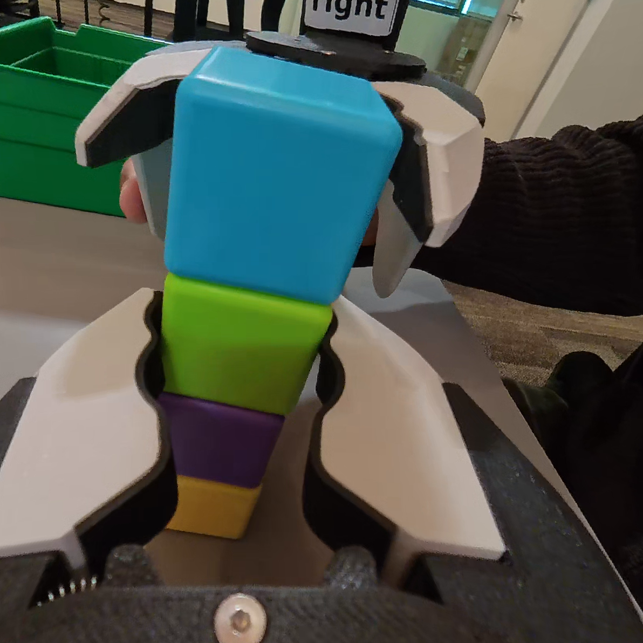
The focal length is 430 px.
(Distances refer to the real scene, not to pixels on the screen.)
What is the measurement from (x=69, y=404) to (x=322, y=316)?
59 millimetres

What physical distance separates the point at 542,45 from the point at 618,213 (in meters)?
3.397

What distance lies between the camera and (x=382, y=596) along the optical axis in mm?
54

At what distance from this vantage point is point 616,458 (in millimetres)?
314

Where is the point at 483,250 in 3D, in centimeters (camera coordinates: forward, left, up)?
(32.1, -10.5, 4.8)

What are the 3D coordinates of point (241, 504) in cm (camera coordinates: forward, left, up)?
(15.2, 3.0, -6.6)

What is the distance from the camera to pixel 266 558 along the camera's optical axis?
0.583 feet

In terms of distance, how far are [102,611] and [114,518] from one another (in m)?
0.016

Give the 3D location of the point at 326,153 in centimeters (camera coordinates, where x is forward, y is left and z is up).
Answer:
(8.2, 0.0, 3.1)

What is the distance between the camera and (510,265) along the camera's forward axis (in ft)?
1.087

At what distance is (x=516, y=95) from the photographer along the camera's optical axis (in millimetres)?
3214

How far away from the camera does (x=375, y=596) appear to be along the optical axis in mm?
54

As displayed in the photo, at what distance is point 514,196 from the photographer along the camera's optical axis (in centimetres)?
30.7

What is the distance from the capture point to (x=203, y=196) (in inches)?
3.33

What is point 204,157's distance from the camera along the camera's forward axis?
80 millimetres
